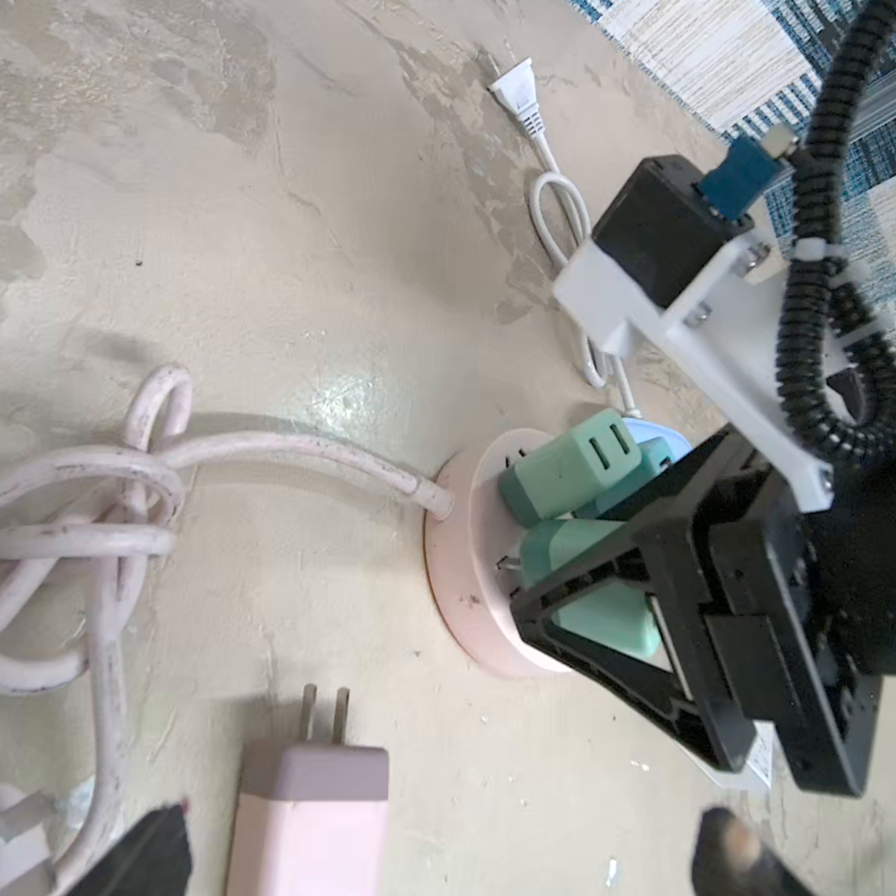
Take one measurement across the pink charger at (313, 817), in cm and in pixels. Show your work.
Physical size ≈ 4.5 cm
Edge pixels: (236, 808), (386, 827)
Apparent size = √((386 − 236)² + (827 − 808)²) = 151 px
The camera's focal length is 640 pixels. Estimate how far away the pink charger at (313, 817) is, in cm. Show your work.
Depth = focal length × physical size ÷ apparent size = 640 × 4.5 ÷ 151 = 19.1 cm
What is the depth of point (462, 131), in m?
0.392
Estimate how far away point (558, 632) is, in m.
0.216
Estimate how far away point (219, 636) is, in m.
0.206
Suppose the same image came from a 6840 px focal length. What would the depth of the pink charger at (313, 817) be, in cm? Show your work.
Depth = focal length × physical size ÷ apparent size = 6840 × 4.5 ÷ 151 = 203.8 cm
